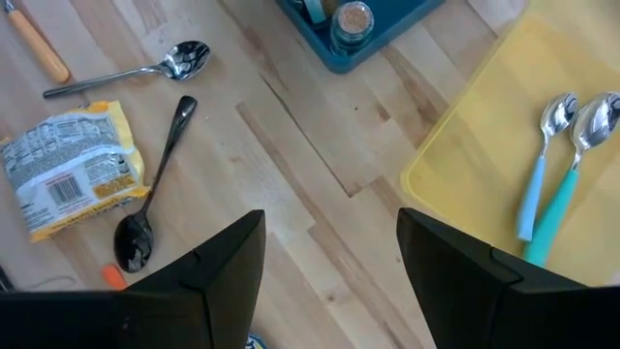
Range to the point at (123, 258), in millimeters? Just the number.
336
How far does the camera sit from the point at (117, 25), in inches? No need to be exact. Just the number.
14
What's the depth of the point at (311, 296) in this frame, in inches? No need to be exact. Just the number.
13
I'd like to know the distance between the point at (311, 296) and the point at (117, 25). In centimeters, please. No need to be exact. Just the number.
37
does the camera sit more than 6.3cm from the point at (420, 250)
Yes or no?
yes
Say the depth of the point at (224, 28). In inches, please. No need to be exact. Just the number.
14
